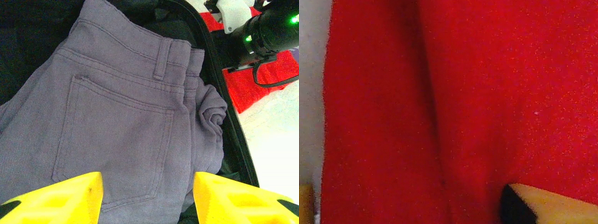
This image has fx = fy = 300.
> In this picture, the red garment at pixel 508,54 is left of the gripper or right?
Right.
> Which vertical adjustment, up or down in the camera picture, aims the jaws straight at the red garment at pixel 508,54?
Up.
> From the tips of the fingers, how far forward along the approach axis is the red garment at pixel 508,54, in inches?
0.4 in.
